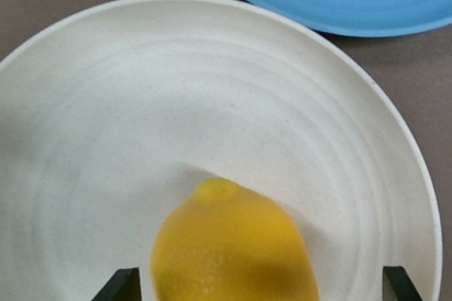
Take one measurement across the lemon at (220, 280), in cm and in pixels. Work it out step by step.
Physical size ≈ 6.2 cm
Edges: (152, 280), (315, 280)
Size in the image = 315 - 152 = 163 px
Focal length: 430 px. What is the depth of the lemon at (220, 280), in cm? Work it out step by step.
Depth = focal length · physical size / size in the image = 430 · 6.2 / 163 = 16.4 cm
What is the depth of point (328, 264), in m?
0.20
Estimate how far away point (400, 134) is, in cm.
17.8
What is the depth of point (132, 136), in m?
0.20
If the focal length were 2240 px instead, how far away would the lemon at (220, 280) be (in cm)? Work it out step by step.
Depth = focal length · physical size / size in the image = 2240 · 6.2 / 163 = 85.2 cm
